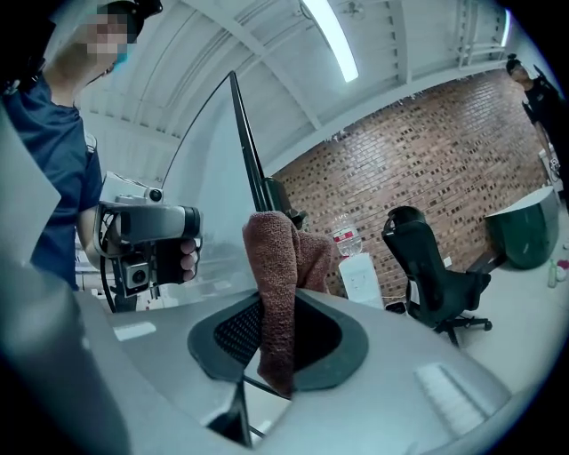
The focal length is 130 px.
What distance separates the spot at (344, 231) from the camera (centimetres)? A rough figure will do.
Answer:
120 centimetres
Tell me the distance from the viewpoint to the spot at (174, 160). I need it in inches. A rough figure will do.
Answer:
22 inches
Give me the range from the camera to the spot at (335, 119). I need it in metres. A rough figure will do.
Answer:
1.57 metres
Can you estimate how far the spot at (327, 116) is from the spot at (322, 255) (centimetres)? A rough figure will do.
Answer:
236 centimetres
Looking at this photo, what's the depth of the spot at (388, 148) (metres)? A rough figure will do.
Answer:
1.20 metres
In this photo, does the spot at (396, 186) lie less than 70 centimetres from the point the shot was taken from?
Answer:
no
